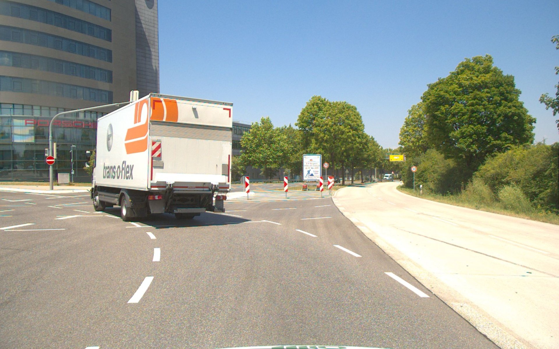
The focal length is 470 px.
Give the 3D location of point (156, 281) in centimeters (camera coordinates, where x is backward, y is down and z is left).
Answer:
(-653, 146, 177)

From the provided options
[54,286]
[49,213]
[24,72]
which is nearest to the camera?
[54,286]

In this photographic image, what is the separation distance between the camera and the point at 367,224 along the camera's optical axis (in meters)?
14.9

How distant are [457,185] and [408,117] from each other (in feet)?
85.0

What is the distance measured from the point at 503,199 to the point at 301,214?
557 inches

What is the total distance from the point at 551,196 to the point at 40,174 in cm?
6077

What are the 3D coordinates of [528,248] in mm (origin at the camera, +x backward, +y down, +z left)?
(-10459, 1633, -5449)

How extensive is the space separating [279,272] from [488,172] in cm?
2826

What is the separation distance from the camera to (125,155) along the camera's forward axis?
49.5 feet

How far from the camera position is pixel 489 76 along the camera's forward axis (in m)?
39.1

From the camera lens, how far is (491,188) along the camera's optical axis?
3460 cm

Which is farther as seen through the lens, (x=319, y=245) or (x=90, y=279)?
(x=319, y=245)

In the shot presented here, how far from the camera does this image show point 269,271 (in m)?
7.48

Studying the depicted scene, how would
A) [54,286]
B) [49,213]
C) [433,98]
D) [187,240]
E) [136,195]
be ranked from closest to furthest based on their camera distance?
1. [54,286]
2. [187,240]
3. [136,195]
4. [49,213]
5. [433,98]

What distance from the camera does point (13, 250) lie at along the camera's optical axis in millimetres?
9526

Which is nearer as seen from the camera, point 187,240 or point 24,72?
point 187,240

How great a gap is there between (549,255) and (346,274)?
5.10 metres

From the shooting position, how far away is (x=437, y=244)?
10820 mm

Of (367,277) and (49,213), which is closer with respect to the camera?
(367,277)

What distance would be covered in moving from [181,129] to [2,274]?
21.8 ft

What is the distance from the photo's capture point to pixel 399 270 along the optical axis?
7.47 m

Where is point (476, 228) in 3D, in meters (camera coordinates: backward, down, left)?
(-14.56, 1.67, -5.96)

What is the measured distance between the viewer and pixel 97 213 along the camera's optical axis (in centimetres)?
1877
